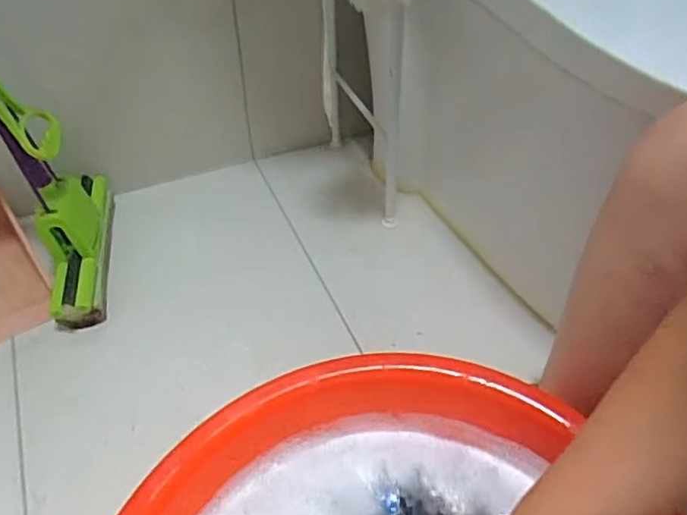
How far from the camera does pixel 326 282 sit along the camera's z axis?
36.57 inches

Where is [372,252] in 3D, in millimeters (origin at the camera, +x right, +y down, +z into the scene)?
(51, -9, 982)

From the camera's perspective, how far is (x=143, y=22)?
1080 mm

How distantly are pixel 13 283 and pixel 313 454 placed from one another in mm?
606

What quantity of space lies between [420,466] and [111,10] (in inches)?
35.92

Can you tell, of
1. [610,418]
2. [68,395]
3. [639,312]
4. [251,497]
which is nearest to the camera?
[610,418]

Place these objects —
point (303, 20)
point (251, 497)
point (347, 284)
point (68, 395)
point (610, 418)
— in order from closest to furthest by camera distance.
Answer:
1. point (610, 418)
2. point (251, 497)
3. point (68, 395)
4. point (347, 284)
5. point (303, 20)

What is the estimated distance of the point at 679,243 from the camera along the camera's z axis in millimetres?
393

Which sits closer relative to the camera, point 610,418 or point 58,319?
point 610,418

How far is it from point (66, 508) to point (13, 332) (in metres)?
0.300

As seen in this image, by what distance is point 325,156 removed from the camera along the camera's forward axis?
3.839 ft

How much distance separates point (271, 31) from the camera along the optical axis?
1186 millimetres

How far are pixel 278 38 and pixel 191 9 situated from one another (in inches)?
7.50

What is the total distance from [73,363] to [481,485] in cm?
57.2

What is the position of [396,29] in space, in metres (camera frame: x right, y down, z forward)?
(0.066, -0.277, 0.698)

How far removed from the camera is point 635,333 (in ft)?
1.478

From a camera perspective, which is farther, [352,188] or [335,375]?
[352,188]

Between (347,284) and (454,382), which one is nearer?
(454,382)

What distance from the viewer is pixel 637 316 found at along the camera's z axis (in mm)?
442

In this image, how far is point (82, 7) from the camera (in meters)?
1.019

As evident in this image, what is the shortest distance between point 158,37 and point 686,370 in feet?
3.547

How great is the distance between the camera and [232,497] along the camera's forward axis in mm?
552

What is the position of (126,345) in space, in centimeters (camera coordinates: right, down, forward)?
(-30.4, 12.3, 88.0)
